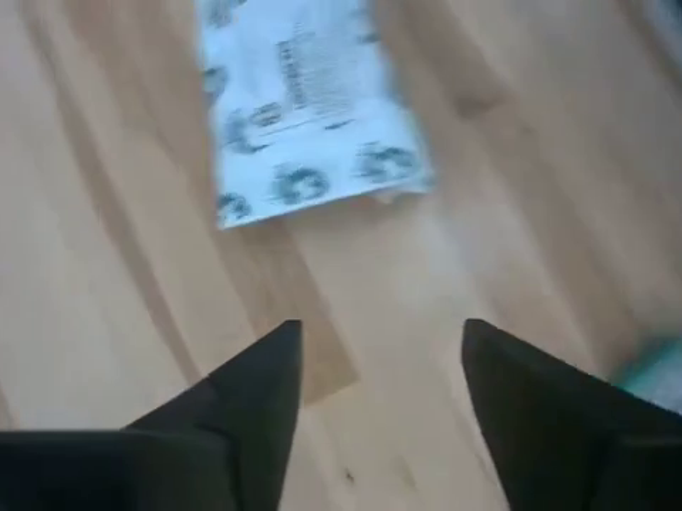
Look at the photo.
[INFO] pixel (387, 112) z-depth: 25.1 centimeters.
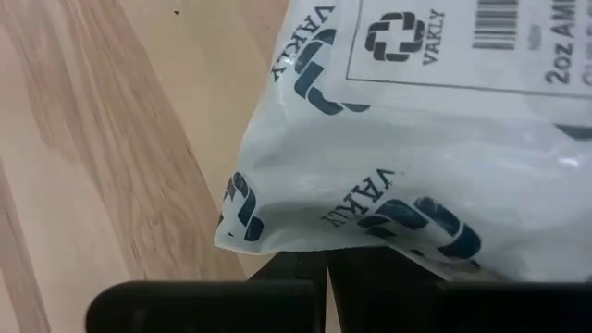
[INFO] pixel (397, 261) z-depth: 6.6 centimeters.
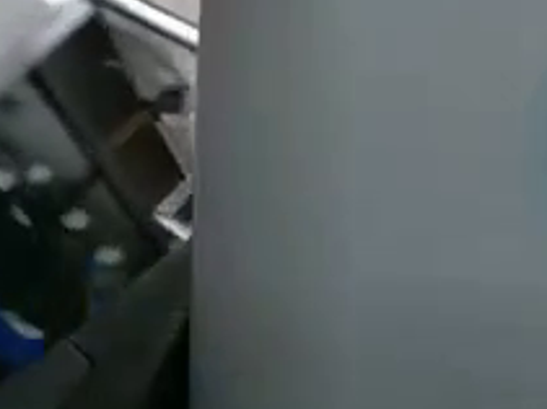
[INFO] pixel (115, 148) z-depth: 525.7 centimeters.
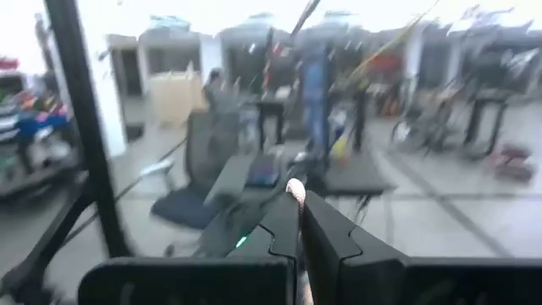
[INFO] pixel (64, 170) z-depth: 299.3 centimeters.
